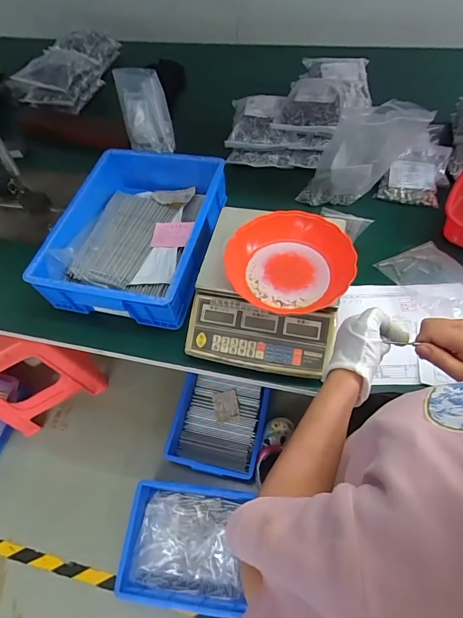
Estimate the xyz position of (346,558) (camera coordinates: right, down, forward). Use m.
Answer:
(0.048, 0.105, 0.152)

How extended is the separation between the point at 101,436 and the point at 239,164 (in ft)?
3.420

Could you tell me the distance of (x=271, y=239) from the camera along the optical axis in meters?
0.648

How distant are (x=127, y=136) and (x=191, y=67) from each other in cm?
41.1

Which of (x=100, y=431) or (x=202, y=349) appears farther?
(x=100, y=431)

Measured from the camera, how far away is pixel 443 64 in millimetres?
1033

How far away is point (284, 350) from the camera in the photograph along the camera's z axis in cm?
61.3

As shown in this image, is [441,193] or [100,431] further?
[100,431]

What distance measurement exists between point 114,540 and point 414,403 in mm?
1213

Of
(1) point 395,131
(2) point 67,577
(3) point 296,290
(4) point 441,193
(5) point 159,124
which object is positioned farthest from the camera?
(2) point 67,577

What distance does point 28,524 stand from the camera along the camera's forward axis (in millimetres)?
1174

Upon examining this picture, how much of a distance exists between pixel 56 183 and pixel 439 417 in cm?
106.2

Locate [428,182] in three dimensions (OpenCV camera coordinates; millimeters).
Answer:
(435, -279, 797)

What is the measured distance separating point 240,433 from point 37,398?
692mm

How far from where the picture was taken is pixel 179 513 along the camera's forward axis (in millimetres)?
1121

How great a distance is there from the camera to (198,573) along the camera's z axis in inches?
40.71

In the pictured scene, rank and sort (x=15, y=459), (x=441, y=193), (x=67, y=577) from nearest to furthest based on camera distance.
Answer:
(x=441, y=193)
(x=67, y=577)
(x=15, y=459)

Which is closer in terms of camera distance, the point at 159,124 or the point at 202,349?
the point at 202,349

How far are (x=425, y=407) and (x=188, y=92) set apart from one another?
1.247 meters

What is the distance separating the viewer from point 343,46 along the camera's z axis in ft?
3.837

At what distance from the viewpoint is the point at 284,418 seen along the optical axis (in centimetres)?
121.5

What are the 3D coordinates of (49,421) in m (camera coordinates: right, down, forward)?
(-0.671, 0.415, 1.334)

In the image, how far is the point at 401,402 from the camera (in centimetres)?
28.6
